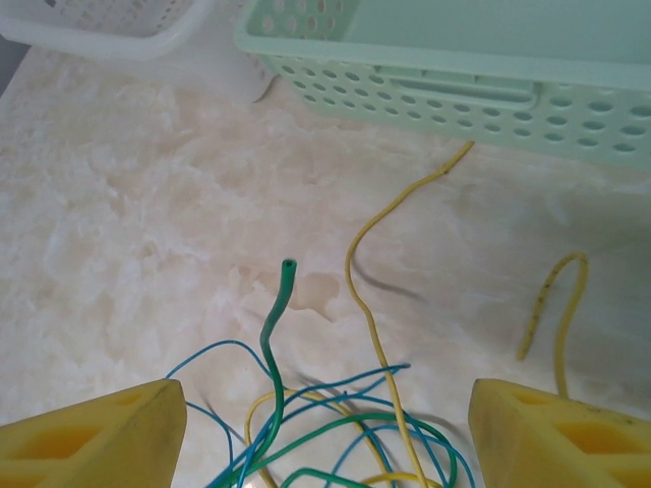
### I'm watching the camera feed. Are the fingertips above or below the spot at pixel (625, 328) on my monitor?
below

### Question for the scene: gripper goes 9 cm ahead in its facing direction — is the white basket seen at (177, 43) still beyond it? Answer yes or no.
yes

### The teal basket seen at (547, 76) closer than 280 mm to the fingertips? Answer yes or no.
yes

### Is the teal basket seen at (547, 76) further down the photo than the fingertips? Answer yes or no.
no

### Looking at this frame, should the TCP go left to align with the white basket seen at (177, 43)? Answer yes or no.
yes

